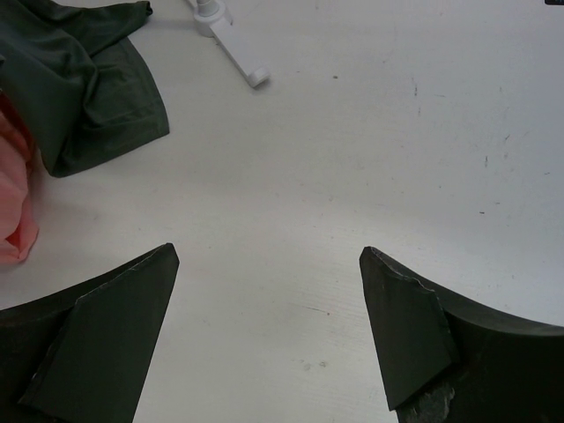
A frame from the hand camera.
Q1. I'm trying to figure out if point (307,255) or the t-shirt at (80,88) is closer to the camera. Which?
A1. Point (307,255).

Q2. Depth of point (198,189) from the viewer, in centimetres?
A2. 43.8 cm.

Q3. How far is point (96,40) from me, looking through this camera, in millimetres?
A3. 591 mm.

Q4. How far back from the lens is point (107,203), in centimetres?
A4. 44.8 cm.

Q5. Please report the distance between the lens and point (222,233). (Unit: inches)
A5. 16.0 in.

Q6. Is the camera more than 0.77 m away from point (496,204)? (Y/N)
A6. N.

